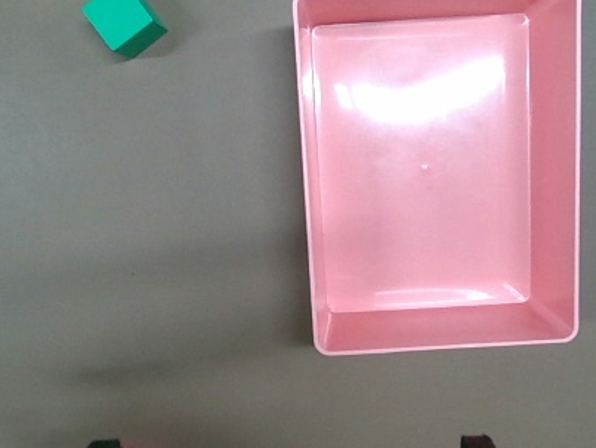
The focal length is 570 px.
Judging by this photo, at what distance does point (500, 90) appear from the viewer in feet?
1.873

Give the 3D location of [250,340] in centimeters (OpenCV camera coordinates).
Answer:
(-5.1, 12.9, 63.0)

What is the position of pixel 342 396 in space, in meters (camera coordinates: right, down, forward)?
(0.050, 0.193, 0.633)

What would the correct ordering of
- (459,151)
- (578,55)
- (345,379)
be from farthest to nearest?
(345,379) → (459,151) → (578,55)

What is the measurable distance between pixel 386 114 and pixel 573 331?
275 mm

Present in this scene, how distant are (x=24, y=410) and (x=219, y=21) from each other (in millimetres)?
483

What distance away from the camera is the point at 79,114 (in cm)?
60.5

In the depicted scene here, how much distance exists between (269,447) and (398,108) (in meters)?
0.402

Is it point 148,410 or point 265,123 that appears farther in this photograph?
point 148,410

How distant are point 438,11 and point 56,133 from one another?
1.330 ft

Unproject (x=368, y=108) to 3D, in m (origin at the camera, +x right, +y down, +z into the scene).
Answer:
(0.073, -0.118, 0.584)

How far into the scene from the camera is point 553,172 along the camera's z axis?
20.84 inches

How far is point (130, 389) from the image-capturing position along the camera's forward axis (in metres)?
0.648

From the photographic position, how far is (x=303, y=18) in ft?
1.717

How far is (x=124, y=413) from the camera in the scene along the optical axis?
2.144 feet

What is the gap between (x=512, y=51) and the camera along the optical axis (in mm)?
563

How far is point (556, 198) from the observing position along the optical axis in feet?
1.724

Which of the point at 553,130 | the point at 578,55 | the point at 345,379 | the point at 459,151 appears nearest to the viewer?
the point at 578,55

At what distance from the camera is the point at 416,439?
635mm

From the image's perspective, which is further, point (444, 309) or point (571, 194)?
point (444, 309)

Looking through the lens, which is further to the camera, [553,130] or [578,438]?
[578,438]

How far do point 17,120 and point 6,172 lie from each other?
0.056 meters

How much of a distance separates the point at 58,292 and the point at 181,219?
16.0cm
